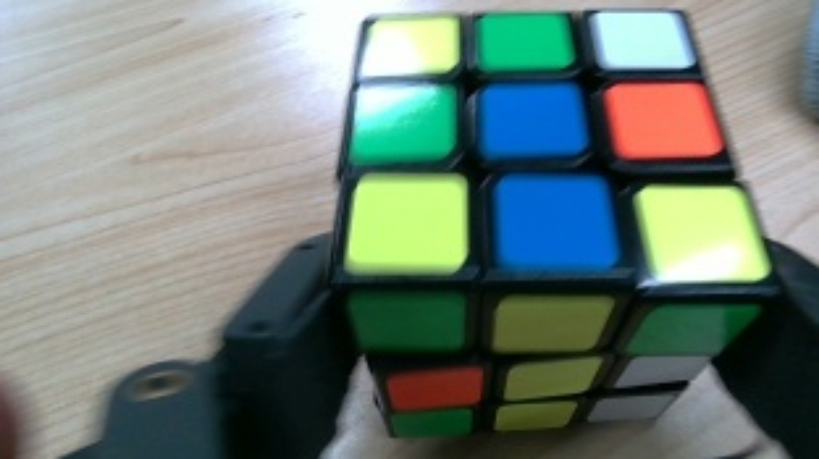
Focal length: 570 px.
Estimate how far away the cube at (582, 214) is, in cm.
7.1
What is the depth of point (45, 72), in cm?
17.8
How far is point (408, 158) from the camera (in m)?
0.074
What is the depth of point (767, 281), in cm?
6.7
